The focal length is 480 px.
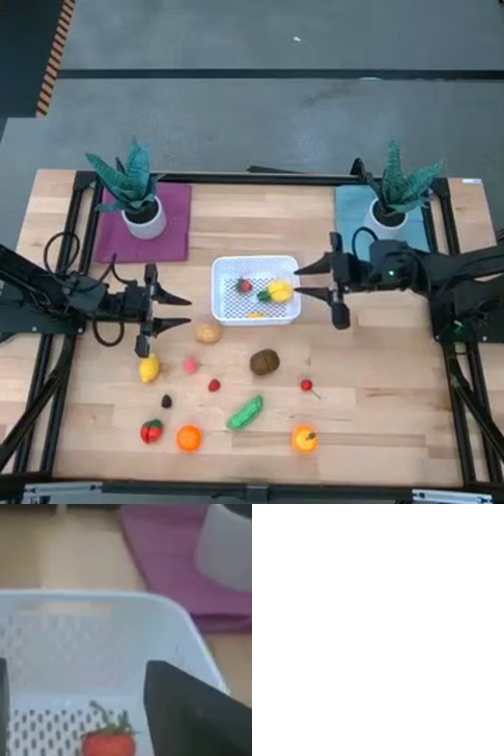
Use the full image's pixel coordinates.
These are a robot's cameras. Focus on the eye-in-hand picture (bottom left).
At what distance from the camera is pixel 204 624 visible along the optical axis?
1.481 feet

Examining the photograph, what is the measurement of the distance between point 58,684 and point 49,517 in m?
0.30

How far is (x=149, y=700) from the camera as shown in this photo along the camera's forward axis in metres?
0.10

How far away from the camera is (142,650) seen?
33.9cm

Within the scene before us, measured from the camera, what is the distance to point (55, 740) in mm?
320

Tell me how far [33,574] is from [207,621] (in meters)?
0.17

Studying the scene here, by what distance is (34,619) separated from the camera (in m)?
0.31

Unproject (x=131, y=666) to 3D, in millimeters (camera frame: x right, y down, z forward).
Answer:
(2, 26, 347)

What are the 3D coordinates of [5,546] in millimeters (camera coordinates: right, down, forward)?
(-134, -94, 517)

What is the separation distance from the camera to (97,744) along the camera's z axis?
11.52 inches

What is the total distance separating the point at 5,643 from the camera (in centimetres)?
31.6

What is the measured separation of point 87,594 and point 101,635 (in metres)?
0.03

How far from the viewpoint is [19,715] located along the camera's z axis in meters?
0.33

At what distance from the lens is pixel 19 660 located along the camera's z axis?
32.6cm

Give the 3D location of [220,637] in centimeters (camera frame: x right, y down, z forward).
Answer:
(8.0, 0.6, 45.1)

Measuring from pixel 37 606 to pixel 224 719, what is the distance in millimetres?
240

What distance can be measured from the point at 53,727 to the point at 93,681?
0.04m

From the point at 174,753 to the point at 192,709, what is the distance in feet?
0.04
